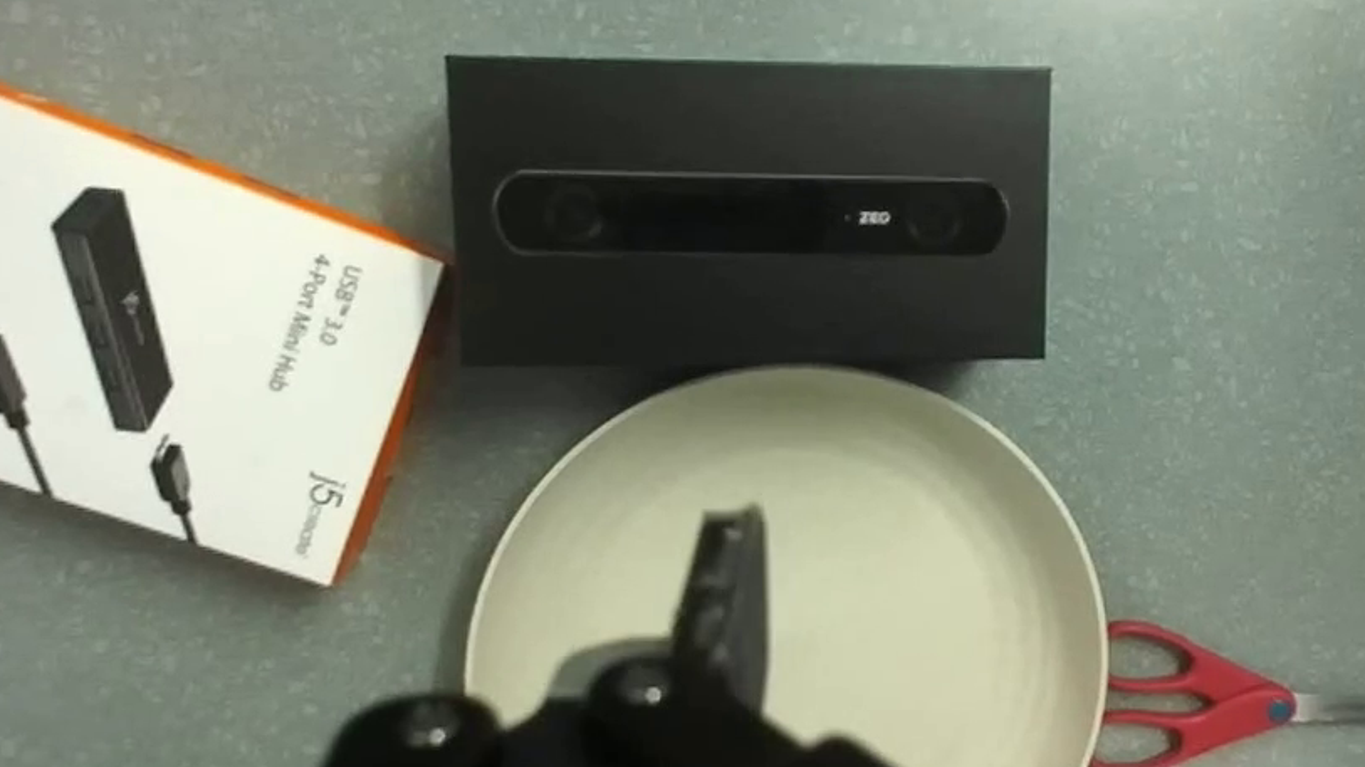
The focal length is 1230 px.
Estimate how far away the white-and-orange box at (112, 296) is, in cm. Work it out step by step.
Physical span ≈ 12.6 cm
Endpoints: (48, 492), (162, 146)
Span in the image = √((162 - 48)² + (492 - 146)²) = 364 px
Distance = focal length · physical span / span in the image = 1230 · 12.6 / 364 = 42.6 cm
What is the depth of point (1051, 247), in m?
0.502
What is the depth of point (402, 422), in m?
0.464
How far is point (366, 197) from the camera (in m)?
0.462
